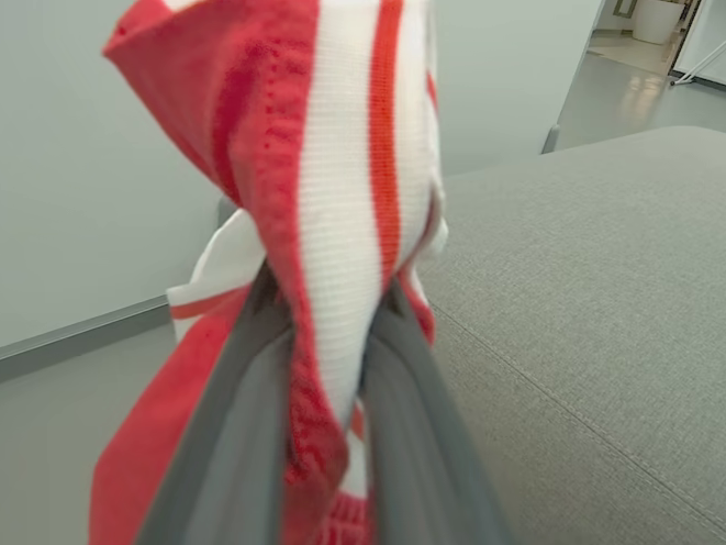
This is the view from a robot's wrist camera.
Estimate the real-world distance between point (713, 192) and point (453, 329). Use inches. 21.1
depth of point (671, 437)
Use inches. 15.8
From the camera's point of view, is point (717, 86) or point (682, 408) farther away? point (717, 86)
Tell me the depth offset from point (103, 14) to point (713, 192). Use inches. 10.2
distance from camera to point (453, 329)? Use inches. 18.7
